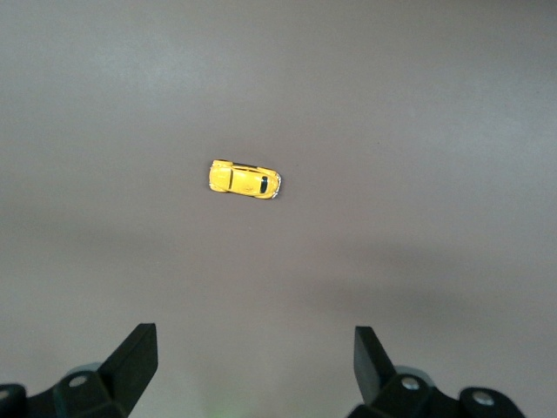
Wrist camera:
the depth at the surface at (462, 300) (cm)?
56.1 centimetres

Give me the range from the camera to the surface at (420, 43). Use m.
0.485 metres

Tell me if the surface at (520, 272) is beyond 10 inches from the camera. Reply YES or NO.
YES

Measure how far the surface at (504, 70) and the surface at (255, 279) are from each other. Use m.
0.497 metres

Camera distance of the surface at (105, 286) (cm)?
57.6 centimetres

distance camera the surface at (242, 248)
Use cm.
55.6 centimetres

